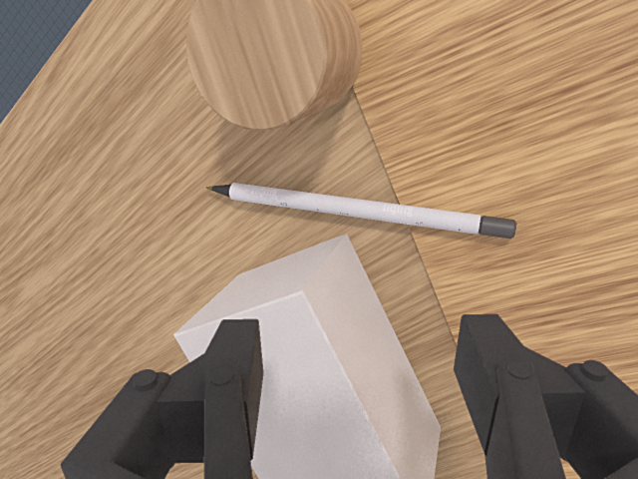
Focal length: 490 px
The depth of the box at (x=325, y=370) is 17.8cm.
The picture puts the pen at (x=371, y=210) at a depth of 20.4cm.
The camera is separated from the cylinder at (x=272, y=58) by 15.3cm.
The distance from the camera to the surface at (x=607, y=299) comes out to 19.4cm.
As the crow flies, the surface at (x=409, y=134) to the pen at (x=371, y=210) is 3.4cm.
The camera sees the surface at (x=135, y=239) at a depth of 26.2cm.
From the surface at (x=614, y=204) to the cylinder at (x=272, y=58) it is 13.4cm.
